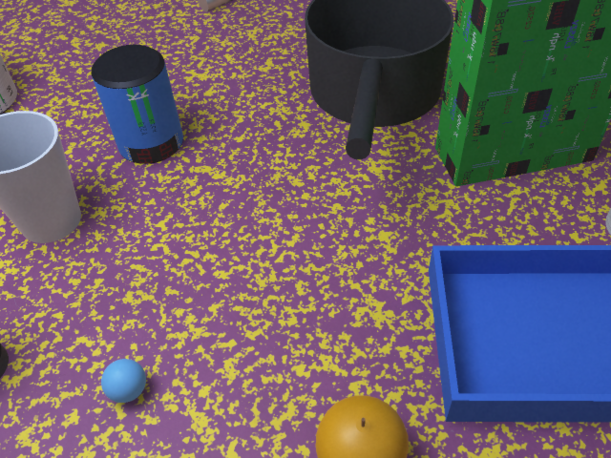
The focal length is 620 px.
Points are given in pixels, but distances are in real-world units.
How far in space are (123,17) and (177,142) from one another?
0.314m

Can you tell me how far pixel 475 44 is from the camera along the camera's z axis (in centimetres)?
54.5

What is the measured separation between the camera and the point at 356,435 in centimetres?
42.7

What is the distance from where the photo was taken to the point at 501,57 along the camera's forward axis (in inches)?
21.43

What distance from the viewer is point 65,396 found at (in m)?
0.525

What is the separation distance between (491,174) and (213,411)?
37.3 cm

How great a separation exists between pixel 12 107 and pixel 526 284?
635 millimetres

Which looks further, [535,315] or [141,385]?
[535,315]

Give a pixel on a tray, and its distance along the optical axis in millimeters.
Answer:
(579, 335), 535 millimeters

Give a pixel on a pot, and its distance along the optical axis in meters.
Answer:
(377, 37), 0.823 meters

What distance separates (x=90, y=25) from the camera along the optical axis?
0.900 meters

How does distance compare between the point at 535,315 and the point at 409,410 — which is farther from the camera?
the point at 535,315

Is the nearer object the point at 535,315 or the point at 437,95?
the point at 535,315

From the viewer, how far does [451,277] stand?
0.582 meters

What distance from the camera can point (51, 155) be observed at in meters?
0.567

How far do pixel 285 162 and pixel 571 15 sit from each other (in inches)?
12.64

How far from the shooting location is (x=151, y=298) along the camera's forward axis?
1.922 ft

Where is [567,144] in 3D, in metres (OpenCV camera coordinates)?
(0.276, -0.089, 0.649)

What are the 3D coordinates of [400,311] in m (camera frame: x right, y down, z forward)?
(0.086, 0.075, 0.563)
